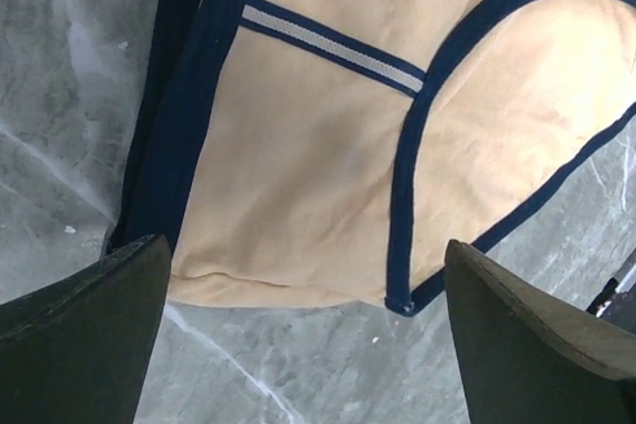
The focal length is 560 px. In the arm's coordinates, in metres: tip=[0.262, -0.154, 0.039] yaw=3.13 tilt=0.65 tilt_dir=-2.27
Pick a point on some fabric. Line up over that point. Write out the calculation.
Fabric: pixel (427, 52)
Where the gripper would land: (264, 205)
Gap right in the image ≈ 0.055 m
Gap up in the image ≈ 0.044 m
Image right, in the arm's axes = (cos(yaw), sin(yaw)) = (cos(3.13), sin(3.13)) = (-1.000, 0.012)
Image up, in the arm's axes = (-sin(yaw), cos(yaw)) = (-0.012, -1.000)
Move = gap right × image right + gap up × image up = 0.055 × (-1.000, 0.012) + 0.044 × (-0.012, -1.000) = (-0.056, -0.043) m
Target = tip + move = (0.262, -0.154) + (-0.056, -0.043) = (0.206, -0.197) m
Distance to move = √((-0.056)² + (-0.043)²) = 0.071 m
Lined up before moving (within 0.02 m)? 0.071 ≥ 0.02, so no
